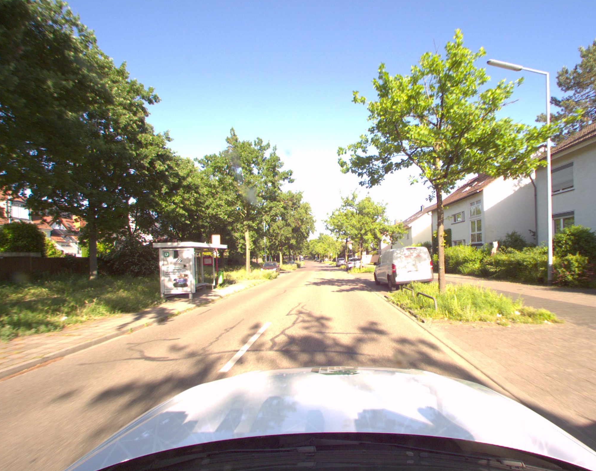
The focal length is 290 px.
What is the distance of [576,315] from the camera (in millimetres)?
5535

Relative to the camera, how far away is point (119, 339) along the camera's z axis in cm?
691

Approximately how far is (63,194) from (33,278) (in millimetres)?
7954

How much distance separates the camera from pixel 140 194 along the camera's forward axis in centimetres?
2122

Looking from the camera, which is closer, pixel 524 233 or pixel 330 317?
pixel 330 317

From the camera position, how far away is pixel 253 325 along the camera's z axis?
6.72m

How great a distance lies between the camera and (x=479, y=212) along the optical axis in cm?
2616

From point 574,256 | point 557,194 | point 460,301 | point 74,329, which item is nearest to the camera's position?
point 460,301

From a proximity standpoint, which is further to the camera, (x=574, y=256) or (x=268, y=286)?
(x=268, y=286)

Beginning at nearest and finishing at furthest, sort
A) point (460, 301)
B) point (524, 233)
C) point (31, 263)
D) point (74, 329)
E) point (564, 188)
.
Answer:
point (460, 301), point (74, 329), point (564, 188), point (31, 263), point (524, 233)

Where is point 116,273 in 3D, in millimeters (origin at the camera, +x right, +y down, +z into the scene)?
(-15333, 3331, 26575)

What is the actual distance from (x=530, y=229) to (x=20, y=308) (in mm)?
30444

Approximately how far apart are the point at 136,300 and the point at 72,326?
9.14ft

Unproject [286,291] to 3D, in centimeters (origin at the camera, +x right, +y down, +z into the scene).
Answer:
(-51, 273, 1420)

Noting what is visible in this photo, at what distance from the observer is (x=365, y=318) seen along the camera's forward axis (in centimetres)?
703

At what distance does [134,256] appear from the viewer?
87.5 feet

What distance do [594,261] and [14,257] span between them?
31.4m

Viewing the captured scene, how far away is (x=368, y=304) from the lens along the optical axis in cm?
924

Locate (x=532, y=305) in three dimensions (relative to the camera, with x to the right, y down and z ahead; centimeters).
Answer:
(556, 162, 612)

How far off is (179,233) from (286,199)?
43.5 ft

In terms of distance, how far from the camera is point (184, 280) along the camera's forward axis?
12.6 meters

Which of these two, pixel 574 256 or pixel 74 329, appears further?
pixel 574 256

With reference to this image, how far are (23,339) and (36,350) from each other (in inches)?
58.1
